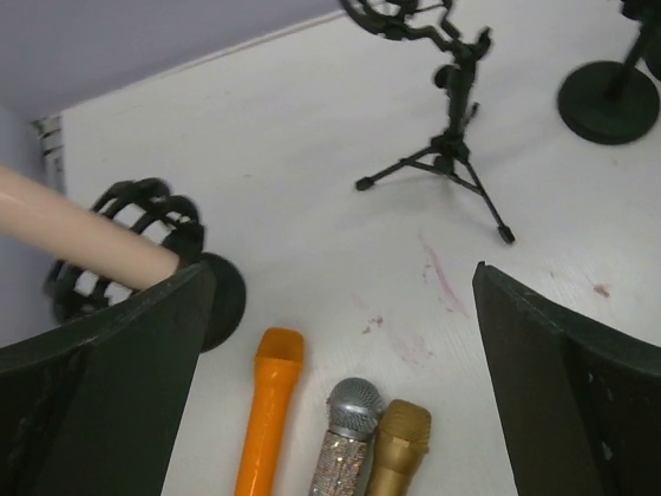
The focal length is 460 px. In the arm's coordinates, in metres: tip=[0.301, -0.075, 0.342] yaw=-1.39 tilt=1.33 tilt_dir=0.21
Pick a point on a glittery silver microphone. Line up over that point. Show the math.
Glittery silver microphone: pixel (354, 402)
Spot straight below the gripper: (386, 387)
Error right in the picture ≈ -0.026 m
Error up in the picture ≈ -0.017 m
Picture right, in the arm's axes = (cos(yaw), sin(yaw)) = (cos(-1.39), sin(-1.39)) = (0.180, -0.984)
Picture up, in the arm's axes = (-sin(yaw), cos(yaw)) = (0.984, 0.180)
Move = error right × picture right + error up × picture up = -0.026 × (0.180, -0.984) + (-0.017) × (0.984, 0.180) = (-0.021, 0.023) m
Goal = tip + move = (0.301, -0.075) + (-0.021, 0.023) = (0.280, -0.052) m
Distance to move = √((-0.021)² + 0.023²) = 0.031 m
Lined up before moving (within 0.02 m)? 0.031 ≥ 0.02, so no
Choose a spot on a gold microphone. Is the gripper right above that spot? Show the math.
Gold microphone: pixel (401, 443)
Spot straight below the gripper: (386, 387)
Error right in the picture ≈ 0.013 m
Error up in the picture ≈ -0.049 m
Picture right, in the arm's axes = (cos(yaw), sin(yaw)) = (cos(-1.39), sin(-1.39)) = (0.180, -0.984)
Picture up, in the arm's axes = (-sin(yaw), cos(yaw)) = (0.984, 0.180)
Move = error right × picture right + error up × picture up = 0.013 × (0.180, -0.984) + (-0.049) × (0.984, 0.180) = (-0.046, -0.022) m
Goal = tip + move = (0.301, -0.075) + (-0.046, -0.022) = (0.255, -0.097) m
Distance to move = √((-0.046)² + (-0.022)²) = 0.051 m
Lined up (within 0.02 m)? 0.051 ≥ 0.02, so no
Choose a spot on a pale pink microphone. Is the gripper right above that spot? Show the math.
Pale pink microphone: pixel (24, 209)
Spot straight below the gripper: (386, 387)
Error right in the picture ≈ -0.183 m
Error up in the picture ≈ 0.064 m
Picture right, in the arm's axes = (cos(yaw), sin(yaw)) = (cos(-1.39), sin(-1.39)) = (0.180, -0.984)
Picture up, in the arm's axes = (-sin(yaw), cos(yaw)) = (0.984, 0.180)
Move = error right × picture right + error up × picture up = -0.183 × (0.180, -0.984) + 0.064 × (0.984, 0.180) = (0.030, 0.192) m
Goal = tip + move = (0.301, -0.075) + (0.030, 0.192) = (0.331, 0.117) m
Distance to move = √(0.030² + 0.192²) = 0.194 m
Lined up (within 0.02 m)? 0.194 ≥ 0.02, so no
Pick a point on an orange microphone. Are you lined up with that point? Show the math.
Orange microphone: pixel (279, 363)
Spot straight below the gripper: (386, 387)
Error right in the picture ≈ -0.097 m
Error up in the picture ≈ 0.017 m
Picture right, in the arm's axes = (cos(yaw), sin(yaw)) = (cos(-1.39), sin(-1.39)) = (0.180, -0.984)
Picture up, in the arm's axes = (-sin(yaw), cos(yaw)) = (0.984, 0.180)
Move = error right × picture right + error up × picture up = -0.097 × (0.180, -0.984) + 0.017 × (0.984, 0.180) = (-0.001, 0.099) m
Goal = tip + move = (0.301, -0.075) + (-0.001, 0.099) = (0.300, 0.024) m
Distance to move = √((-0.001)² + 0.099²) = 0.099 m
Lined up (within 0.02 m)? 0.099 ≥ 0.02, so no
